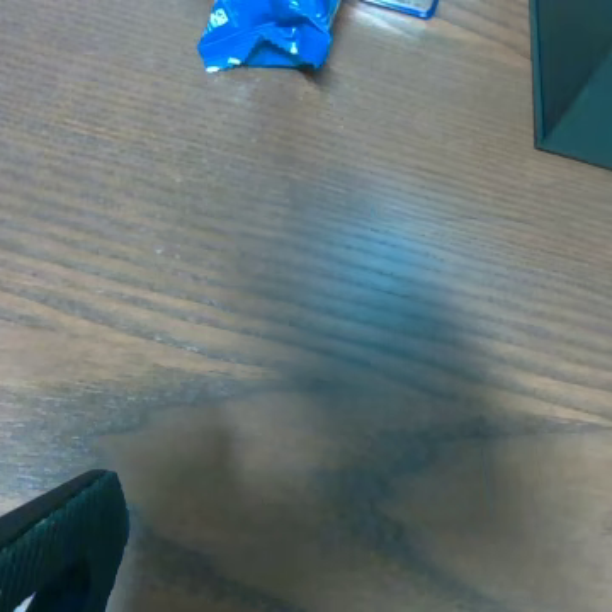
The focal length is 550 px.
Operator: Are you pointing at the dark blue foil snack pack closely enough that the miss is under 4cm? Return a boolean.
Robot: false
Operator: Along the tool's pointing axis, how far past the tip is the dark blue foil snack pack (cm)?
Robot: approximately 18.5cm
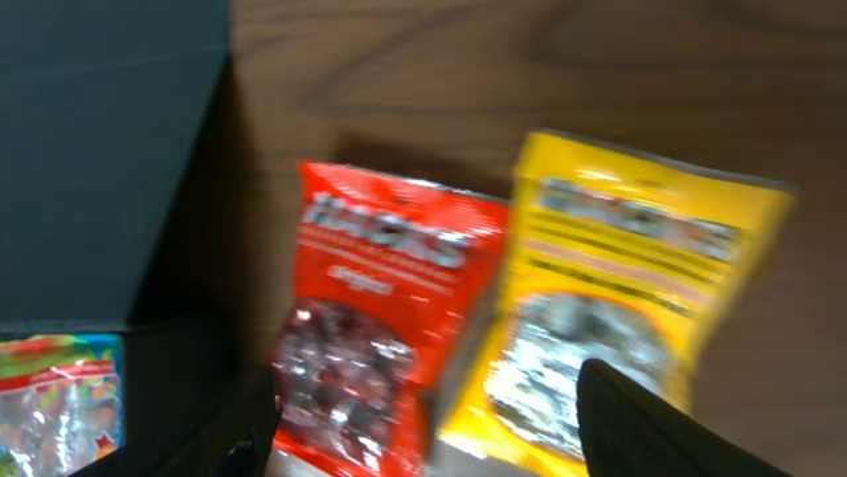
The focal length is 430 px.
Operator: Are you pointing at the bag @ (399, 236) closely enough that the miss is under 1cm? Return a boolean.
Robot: false
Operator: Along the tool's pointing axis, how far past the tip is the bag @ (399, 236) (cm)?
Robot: approximately 13.2cm
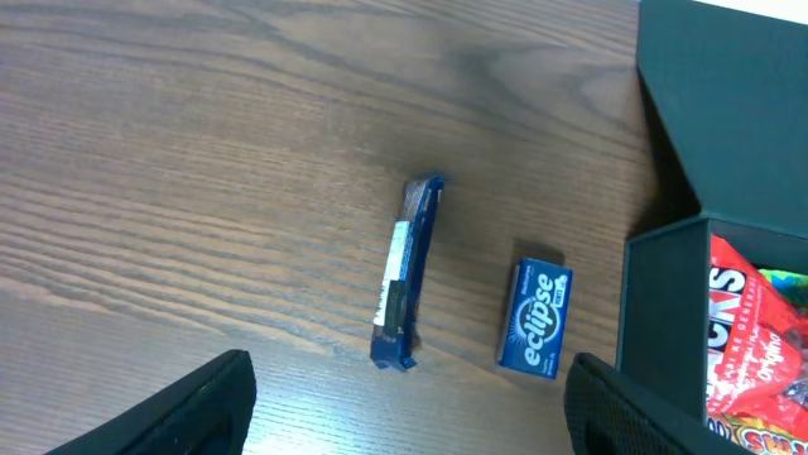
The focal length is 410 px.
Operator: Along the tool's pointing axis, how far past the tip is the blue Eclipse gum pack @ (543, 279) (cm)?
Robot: approximately 17.0cm
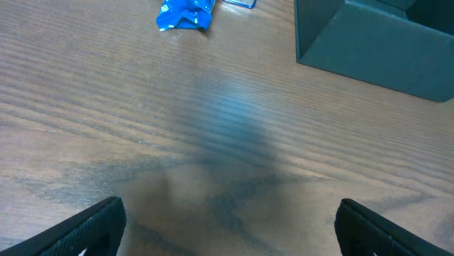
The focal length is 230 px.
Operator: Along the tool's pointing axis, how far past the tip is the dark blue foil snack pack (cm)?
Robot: approximately 18.5cm
